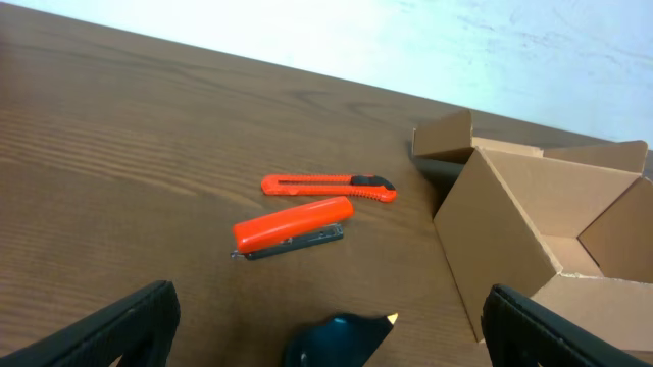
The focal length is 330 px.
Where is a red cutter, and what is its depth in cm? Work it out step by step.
Location: (368, 187)
Opposite edges: (262, 181), (395, 190)
Apparent span = sqrt((395 - 262)^2 + (190 - 181)^2) = 133 px
Real span ≈ 14.4 cm
Distance = focal length * real span / apparent span = 330 * 14.4 / 133 = 35.7 cm
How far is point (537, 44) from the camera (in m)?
0.547
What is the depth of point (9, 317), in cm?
20.5
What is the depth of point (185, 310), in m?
0.232
